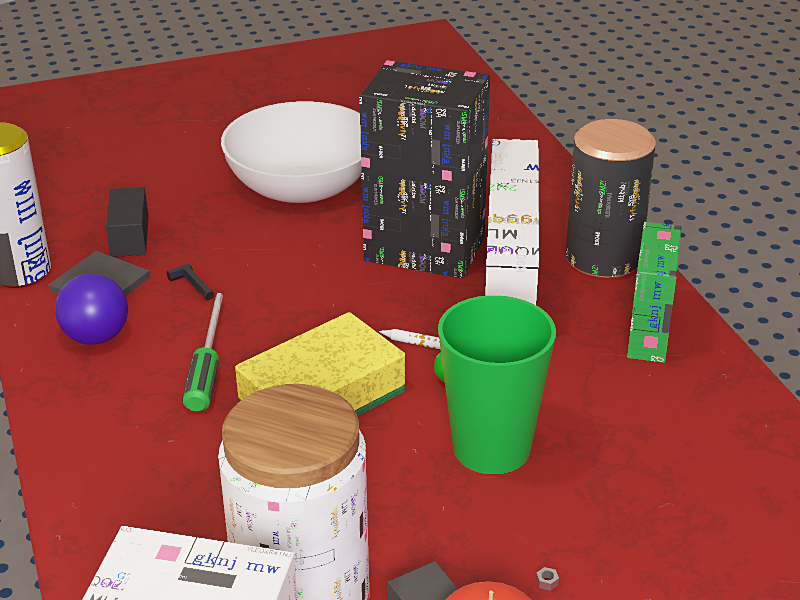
Taking the nut located at [547, 574] as the reference, pixel [427, 356] is farther away by 19 cm.
From the camera's viewpoint, the closer of the cup located at [494, 391] and the box located at [424, 167] is the cup.
Measured from the camera, the closer of pixel [310, 399] and pixel [753, 269] is pixel [310, 399].
From the camera's viewpoint, the farther of pixel [629, 148] and pixel [273, 199] is pixel [273, 199].
The real-world distance between pixel [601, 29] and the box located at [424, 167] is approximately 230 cm.
From the viewpoint of this photo, pixel [125, 400] is 104 cm away.
Seen from the camera, pixel [601, 29] lies at a depth of 330 cm.
In the real scene, the nut located at [547, 574] and the cup located at [494, 391] are separated by 12 cm, point to point.
